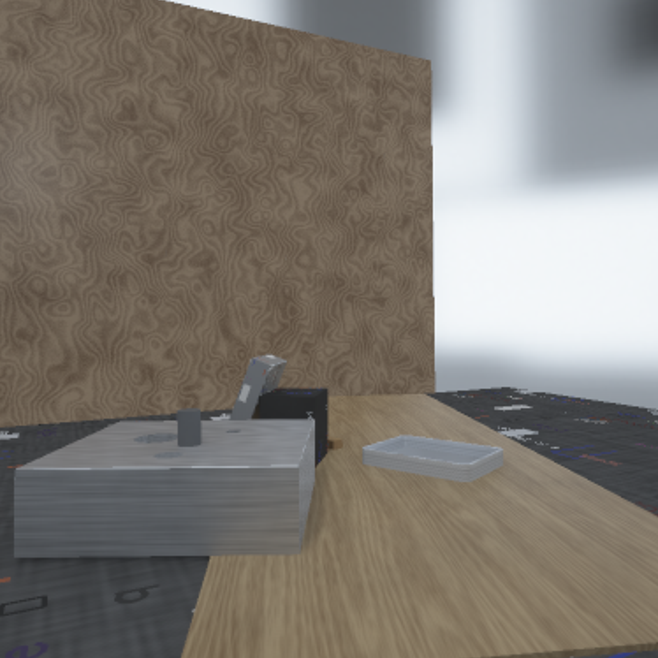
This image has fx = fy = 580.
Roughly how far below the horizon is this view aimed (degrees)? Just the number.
1
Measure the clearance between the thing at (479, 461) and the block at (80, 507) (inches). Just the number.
1.9
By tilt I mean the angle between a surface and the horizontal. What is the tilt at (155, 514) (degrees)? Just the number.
90
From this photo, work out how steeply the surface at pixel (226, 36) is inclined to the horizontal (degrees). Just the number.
90
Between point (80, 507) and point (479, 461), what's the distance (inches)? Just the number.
8.7
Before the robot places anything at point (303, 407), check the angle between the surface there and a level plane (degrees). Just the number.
90
